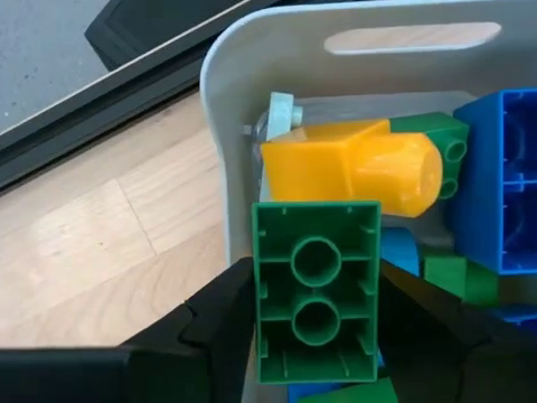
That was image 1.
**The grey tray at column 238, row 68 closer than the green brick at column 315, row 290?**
No

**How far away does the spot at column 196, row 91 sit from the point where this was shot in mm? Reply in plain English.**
It's 185 mm away.

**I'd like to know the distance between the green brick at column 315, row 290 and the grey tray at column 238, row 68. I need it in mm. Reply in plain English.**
74 mm

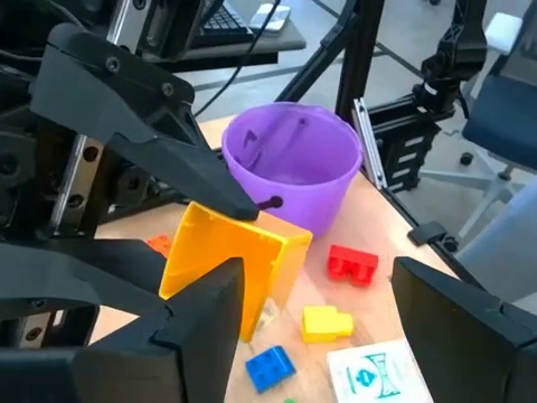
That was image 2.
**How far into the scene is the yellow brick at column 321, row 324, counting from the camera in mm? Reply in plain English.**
399 mm or so.

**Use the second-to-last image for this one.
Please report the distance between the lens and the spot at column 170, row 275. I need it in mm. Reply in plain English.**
Estimated at 192 mm.

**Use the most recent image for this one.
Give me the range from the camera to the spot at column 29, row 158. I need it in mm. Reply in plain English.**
Looks like 138 mm.

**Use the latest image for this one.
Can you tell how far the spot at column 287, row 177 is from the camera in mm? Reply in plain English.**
That's 576 mm.

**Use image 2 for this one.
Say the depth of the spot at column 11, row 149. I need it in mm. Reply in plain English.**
Looks like 133 mm.

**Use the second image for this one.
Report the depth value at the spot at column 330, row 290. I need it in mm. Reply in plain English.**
I'd say 461 mm.

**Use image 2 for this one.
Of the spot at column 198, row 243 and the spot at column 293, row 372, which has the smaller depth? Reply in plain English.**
The spot at column 198, row 243 is nearer the lens.

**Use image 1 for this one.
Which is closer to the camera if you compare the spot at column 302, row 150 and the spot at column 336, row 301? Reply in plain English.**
The spot at column 336, row 301 is nearer the lens.

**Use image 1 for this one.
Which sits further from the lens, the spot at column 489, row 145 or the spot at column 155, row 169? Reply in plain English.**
That's the spot at column 155, row 169.

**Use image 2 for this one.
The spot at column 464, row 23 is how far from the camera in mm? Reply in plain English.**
About 609 mm from the camera.

